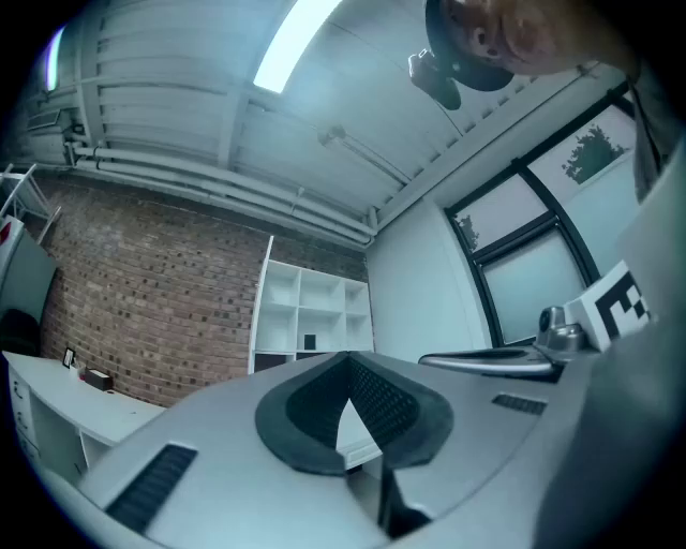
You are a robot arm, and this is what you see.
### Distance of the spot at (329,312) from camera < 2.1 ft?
No

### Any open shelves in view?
Yes

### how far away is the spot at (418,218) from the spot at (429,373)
5.9 ft

